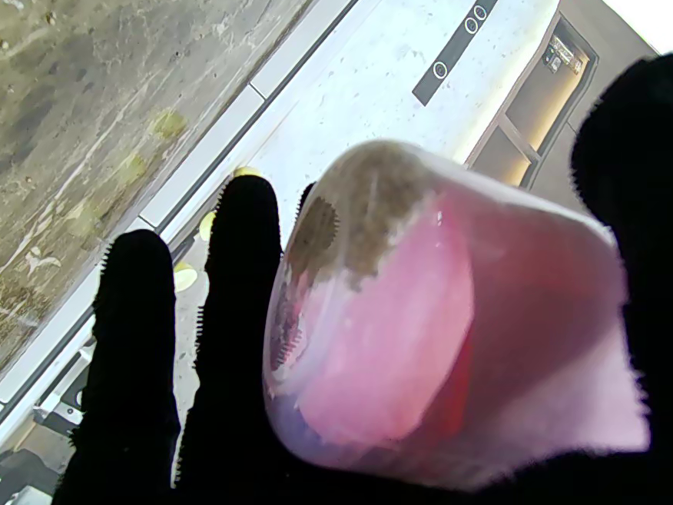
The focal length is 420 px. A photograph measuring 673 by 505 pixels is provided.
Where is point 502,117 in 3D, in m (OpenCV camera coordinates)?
(0.316, -0.257, 0.796)

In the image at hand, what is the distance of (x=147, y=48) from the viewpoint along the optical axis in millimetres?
221

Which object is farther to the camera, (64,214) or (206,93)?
(206,93)

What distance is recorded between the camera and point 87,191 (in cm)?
27.7

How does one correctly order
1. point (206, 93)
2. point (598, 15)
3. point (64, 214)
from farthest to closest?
point (598, 15) → point (206, 93) → point (64, 214)

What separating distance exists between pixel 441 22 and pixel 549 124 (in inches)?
12.11

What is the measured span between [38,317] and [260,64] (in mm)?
351

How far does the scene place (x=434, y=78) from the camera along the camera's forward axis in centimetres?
73.2

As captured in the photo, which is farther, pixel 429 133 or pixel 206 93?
pixel 429 133

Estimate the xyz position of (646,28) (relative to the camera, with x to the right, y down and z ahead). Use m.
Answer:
(0.758, -0.547, 1.011)

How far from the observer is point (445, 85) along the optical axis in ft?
2.432

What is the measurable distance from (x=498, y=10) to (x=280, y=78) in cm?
49.7

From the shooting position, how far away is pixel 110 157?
27.6 centimetres

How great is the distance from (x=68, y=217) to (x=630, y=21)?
1.271 meters

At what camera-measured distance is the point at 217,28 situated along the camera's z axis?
0.293m

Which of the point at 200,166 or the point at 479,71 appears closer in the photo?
the point at 200,166

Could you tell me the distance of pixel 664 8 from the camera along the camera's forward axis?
0.959m

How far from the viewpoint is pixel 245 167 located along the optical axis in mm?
582

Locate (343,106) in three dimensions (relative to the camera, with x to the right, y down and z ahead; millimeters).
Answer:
(10, -226, 650)

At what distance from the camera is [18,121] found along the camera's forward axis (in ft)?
0.532

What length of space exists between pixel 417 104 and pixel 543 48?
367mm

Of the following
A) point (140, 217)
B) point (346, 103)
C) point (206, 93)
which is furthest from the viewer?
point (346, 103)

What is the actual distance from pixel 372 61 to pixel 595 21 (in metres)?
0.631
